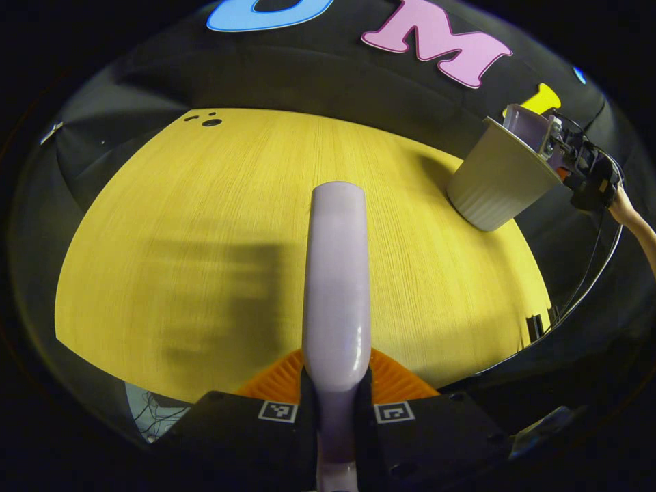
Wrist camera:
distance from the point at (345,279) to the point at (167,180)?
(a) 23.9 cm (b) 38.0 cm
b
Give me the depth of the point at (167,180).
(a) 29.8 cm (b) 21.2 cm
a
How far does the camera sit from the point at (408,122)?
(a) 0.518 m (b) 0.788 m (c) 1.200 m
a
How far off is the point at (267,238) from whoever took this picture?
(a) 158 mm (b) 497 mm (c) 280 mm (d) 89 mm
c
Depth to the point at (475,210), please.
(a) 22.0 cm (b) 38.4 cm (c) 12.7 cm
b
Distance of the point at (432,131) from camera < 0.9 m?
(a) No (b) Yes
b
